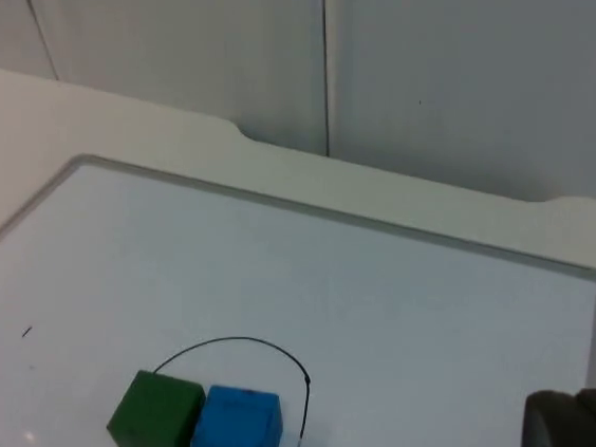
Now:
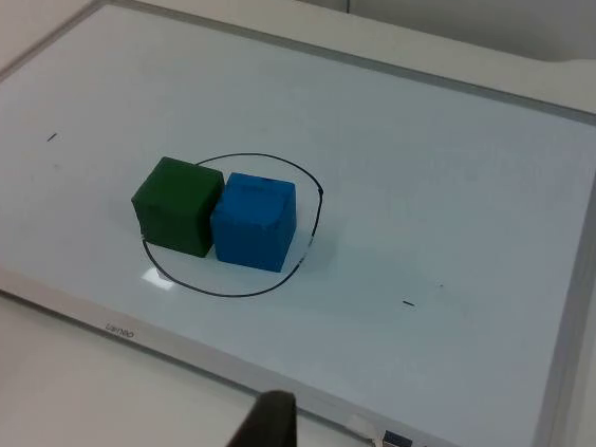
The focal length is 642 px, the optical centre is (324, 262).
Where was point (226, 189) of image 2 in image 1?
[206, 405]
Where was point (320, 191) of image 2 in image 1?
[307, 380]
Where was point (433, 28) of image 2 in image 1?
[414, 166]
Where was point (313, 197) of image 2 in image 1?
[299, 389]
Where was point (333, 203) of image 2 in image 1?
[321, 393]
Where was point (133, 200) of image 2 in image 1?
[108, 426]
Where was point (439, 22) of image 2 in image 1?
[419, 162]
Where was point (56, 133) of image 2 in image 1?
[31, 327]
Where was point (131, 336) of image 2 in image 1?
out of view
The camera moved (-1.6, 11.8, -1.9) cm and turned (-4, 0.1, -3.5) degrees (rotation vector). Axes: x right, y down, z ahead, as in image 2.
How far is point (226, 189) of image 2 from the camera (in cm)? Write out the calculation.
In image 1: (206, 405)
Lens distortion: small
Corrected for the turn = (206, 405) rotated by (4, -0.1, 3.5) degrees = (199, 351)
Disparity in y = 351 - 189 = 162 px
Pixels from centre = 351 - 262 = 89 px
Depth = (focal length * move down - pixels from centre * move ahead) / disparity = (642 * 11.8 - 89 * (-1.9)) / 162 = (7575.6 - (-169.1)) / 162 = 7744.7 / 162 = 47.8 cm
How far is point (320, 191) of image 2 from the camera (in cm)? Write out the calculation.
In image 1: (307, 380)
Lens distortion: small
Corrected for the turn = (307, 380) rotated by (4, -0.1, 3.5) degrees = (300, 333)
Disparity in y = 333 - 191 = 142 px
Pixels from centre = 333 - 262 = 71 px
Depth = (focal length * move down - pixels from centre * move ahead) / disparity = (642 * 11.8 - 71 * (-1.9)) / 142 = (7575.6 - (-134.9)) / 142 = 7710.5 / 142 = 54.3 cm
